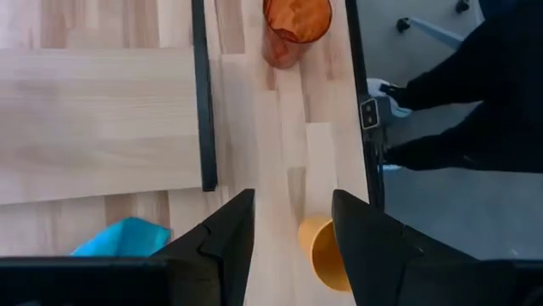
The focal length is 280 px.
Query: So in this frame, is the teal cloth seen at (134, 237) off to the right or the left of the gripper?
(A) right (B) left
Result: B
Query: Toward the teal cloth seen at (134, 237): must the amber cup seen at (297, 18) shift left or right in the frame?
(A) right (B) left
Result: B
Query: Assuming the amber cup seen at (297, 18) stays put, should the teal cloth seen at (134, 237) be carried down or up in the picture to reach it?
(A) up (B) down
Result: A
